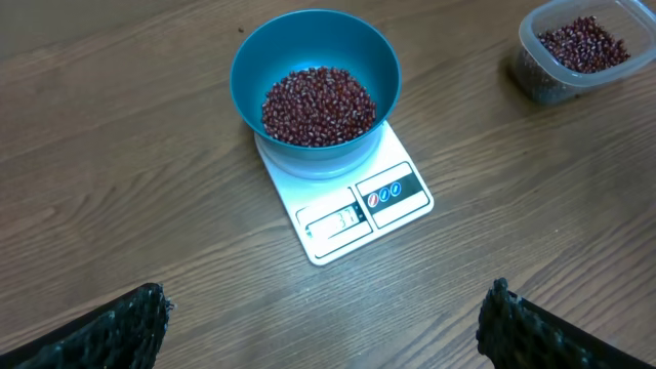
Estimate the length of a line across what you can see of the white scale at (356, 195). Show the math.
Actual size ≈ 15.1 cm
Edges: (283, 202), (403, 146)
Size in the image = √((403 - 283)² + (202 - 146)²) = 132 px
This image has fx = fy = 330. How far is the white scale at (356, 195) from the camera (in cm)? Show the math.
Distance from the camera = focal length × actual size / size in the image = 330 × 15.1 / 132 = 37.8 cm
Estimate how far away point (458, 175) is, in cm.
39.7
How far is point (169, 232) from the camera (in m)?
0.37
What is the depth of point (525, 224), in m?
0.38
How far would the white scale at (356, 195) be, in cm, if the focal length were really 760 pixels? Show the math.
Distance from the camera = focal length × actual size / size in the image = 760 × 15.1 / 132 = 86.9 cm
